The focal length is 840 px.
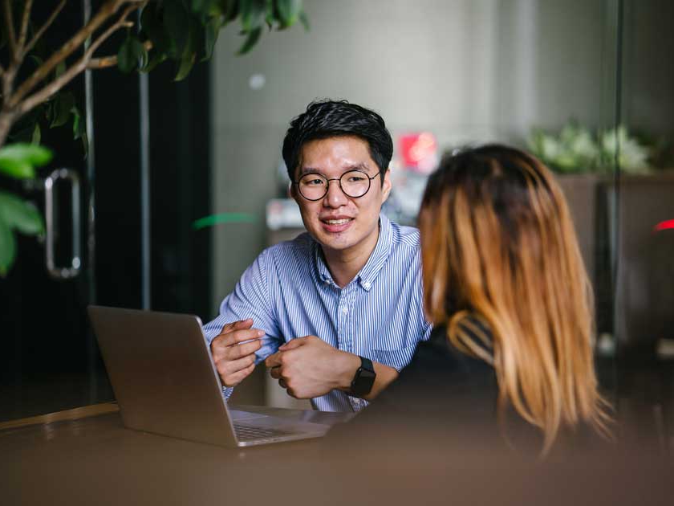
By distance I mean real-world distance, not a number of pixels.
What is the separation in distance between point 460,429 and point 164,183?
127 inches

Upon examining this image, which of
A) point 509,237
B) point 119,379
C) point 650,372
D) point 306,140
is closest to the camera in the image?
point 509,237

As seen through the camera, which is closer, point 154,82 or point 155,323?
point 155,323

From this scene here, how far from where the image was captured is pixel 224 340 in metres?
1.51

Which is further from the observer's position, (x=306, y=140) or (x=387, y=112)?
(x=387, y=112)

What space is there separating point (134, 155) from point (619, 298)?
92.6 inches

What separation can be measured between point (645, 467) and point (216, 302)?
3.11 metres

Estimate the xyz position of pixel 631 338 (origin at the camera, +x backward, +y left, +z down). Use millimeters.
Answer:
(-3516, -1230, 358)

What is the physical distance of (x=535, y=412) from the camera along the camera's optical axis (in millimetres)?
1067

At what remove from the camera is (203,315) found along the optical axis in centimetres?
411

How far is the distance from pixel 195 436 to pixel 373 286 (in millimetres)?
754

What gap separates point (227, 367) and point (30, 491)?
486 mm

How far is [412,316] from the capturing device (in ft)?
6.25

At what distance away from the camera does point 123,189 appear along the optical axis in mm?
4150

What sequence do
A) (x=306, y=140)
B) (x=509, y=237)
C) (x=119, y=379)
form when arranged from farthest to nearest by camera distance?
(x=306, y=140)
(x=119, y=379)
(x=509, y=237)

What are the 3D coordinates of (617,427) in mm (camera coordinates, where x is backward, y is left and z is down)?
(-1227, -410, 255)

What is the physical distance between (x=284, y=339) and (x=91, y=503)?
3.43 feet

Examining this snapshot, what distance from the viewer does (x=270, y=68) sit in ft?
13.0

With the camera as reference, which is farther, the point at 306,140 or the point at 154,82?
the point at 154,82

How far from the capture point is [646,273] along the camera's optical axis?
3.49 m

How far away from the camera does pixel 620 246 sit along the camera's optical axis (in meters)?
3.53

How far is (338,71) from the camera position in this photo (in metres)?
3.93

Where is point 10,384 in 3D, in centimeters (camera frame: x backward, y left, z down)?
(-413, 159, 64)
